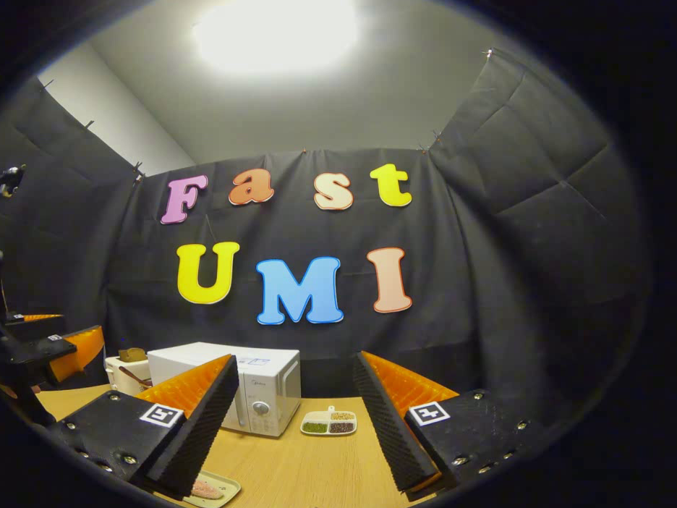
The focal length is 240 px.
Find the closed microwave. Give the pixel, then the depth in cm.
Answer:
[271,393], 40.7 cm

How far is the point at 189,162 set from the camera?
7.296 feet

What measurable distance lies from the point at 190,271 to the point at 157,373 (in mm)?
601

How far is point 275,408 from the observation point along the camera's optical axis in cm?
39.8

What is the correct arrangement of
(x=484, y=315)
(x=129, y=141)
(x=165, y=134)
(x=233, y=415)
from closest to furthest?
(x=233, y=415) → (x=484, y=315) → (x=129, y=141) → (x=165, y=134)

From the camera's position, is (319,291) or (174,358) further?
(319,291)

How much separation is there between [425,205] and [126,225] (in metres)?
1.628

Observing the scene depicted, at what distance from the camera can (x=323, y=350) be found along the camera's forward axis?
2.722ft

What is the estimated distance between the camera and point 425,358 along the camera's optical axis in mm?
795

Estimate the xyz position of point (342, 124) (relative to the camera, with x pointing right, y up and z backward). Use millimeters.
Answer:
(111, 1581, -2151)

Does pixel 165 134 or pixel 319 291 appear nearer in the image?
pixel 319 291

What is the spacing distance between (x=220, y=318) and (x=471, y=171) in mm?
1271

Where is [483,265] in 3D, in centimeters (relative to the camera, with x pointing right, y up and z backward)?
(56.9, -4.3, -77.6)

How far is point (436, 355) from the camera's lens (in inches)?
31.06

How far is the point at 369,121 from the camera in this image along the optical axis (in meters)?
2.120

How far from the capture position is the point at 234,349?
65.4cm

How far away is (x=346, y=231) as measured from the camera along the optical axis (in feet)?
3.228

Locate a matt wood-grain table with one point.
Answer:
(294,464)

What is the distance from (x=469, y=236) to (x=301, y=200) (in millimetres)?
760
